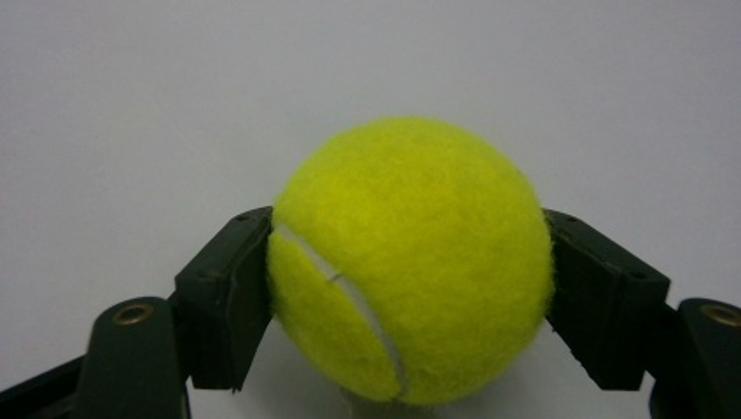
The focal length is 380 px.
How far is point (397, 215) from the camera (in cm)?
6.7
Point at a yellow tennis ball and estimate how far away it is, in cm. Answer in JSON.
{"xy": [409, 267], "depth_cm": 6.6}
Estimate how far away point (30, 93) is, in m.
0.154
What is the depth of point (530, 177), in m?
0.143
